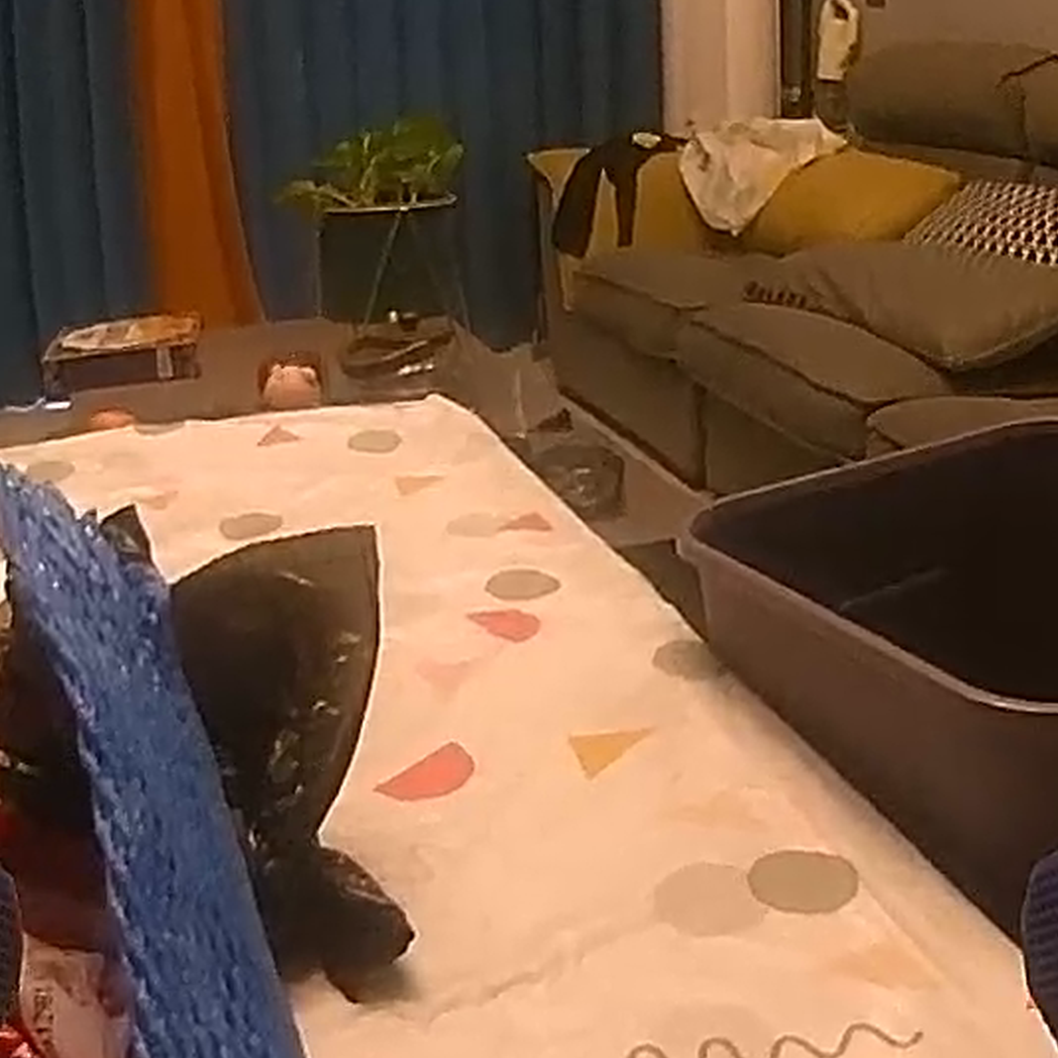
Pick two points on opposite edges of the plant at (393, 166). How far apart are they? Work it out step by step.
Actual span ≈ 26.1 cm
Edges: (281, 201), (463, 145)
Apparent span = √((463 - 281)² + (201 - 145)²) = 190 px
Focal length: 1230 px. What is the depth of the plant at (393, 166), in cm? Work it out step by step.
Depth = focal length × actual span / apparent span = 1230 × 26.1 / 190 = 169.0 cm
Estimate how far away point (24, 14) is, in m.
2.973
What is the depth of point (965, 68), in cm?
256.1
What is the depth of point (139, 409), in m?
1.618
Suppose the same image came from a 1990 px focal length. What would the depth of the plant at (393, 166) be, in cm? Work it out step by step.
Depth = focal length × actual span / apparent span = 1990 × 26.1 / 190 = 273.4 cm
